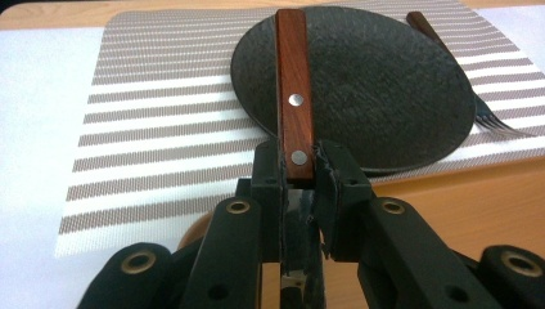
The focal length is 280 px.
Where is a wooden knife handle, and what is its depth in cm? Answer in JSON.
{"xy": [296, 126], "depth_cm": 9.7}
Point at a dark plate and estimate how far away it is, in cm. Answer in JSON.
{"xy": [393, 106], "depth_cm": 24.2}
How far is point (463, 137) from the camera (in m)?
0.21
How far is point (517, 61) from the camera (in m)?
0.31
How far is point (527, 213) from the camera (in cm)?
19.8
